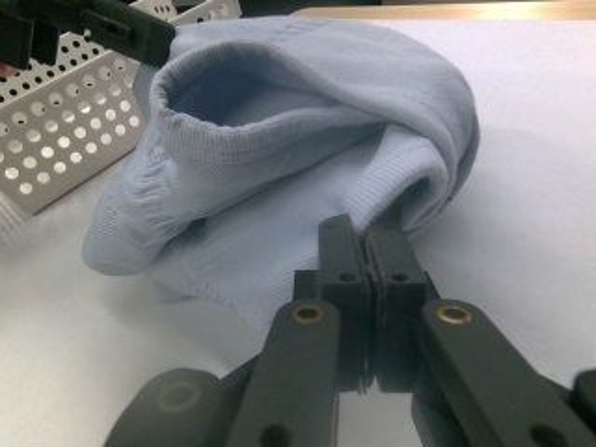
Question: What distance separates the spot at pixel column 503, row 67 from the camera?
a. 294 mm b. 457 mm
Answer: a.

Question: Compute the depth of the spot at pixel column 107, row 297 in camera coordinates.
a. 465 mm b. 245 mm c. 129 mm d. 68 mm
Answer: b.

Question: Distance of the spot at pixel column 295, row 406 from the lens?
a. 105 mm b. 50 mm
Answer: b.

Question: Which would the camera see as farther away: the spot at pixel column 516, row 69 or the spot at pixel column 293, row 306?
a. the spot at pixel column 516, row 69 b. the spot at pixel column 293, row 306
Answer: a.

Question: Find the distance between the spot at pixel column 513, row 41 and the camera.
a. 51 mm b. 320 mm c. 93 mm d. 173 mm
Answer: b.

